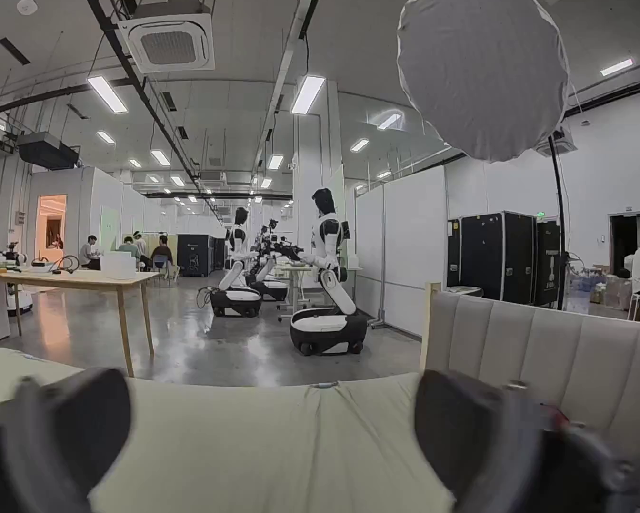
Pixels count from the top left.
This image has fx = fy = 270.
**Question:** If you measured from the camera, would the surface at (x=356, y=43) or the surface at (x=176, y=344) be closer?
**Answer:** The surface at (x=176, y=344)

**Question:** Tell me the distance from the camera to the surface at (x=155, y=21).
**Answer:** About 5.4 ft

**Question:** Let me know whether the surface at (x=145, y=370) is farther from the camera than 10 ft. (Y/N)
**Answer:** N

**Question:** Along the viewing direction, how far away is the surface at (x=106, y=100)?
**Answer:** About 9.6 ft

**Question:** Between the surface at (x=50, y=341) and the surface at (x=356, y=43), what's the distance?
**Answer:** About 22.6 ft

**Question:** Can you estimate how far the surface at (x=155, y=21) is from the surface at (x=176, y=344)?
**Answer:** About 11.2 ft

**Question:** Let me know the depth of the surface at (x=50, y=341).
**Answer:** About 5.7 ft

